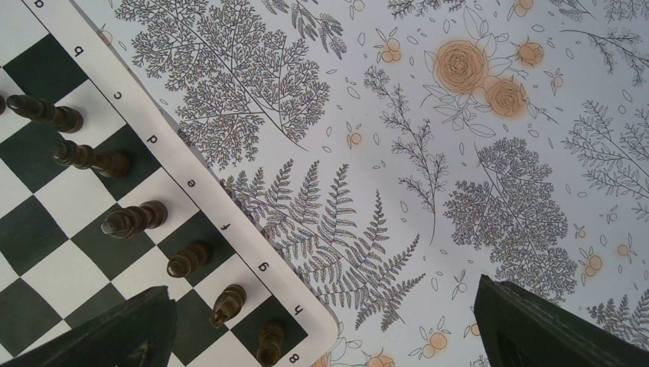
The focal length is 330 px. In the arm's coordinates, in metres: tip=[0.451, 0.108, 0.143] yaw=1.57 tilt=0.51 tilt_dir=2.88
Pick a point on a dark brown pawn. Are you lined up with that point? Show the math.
Dark brown pawn: at (109, 162)
Going straight down, the gripper lands at: (308, 244)
Error right in the picture ≈ -0.120 m
Error up in the picture ≈ 0.054 m
Picture right, in the arm's axes = (cos(yaw), sin(yaw)) = (cos(1.57), sin(1.57)) = (0.001, 1.000)
Picture up, in the arm's axes = (-sin(yaw), cos(yaw)) = (-1.000, 0.001)
Move = error right × picture right + error up × picture up = -0.120 × (0.001, 1.000) + 0.054 × (-1.000, 0.001) = (-0.054, -0.120) m
New position = tip + move = (0.451, 0.108) + (-0.054, -0.120) = (0.397, -0.012) m
Length of the move = √((-0.054)² + (-0.120)²) = 0.132 m
Lined up (within 0.02 m)? 0.132 ≥ 0.02, so no
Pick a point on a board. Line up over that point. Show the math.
Board: at (73, 271)
Going straight down, the gripper lands at: (308, 244)
Error right in the picture ≈ -0.151 m
Error up in the picture ≈ -0.015 m
Picture right, in the arm's axes = (cos(yaw), sin(yaw)) = (cos(1.57), sin(1.57)) = (0.001, 1.000)
Picture up, in the arm's axes = (-sin(yaw), cos(yaw)) = (-1.000, 0.001)
Move = error right × picture right + error up × picture up = -0.151 × (0.001, 1.000) + (-0.015) × (-1.000, 0.001) = (0.015, -0.151) m
New position = tip + move = (0.451, 0.108) + (0.015, -0.151) = (0.466, -0.043) m
Length of the move = √(0.015² + (-0.151)²) = 0.152 m
Lined up before moving (within 0.02 m)? 0.152 ≥ 0.02, so no
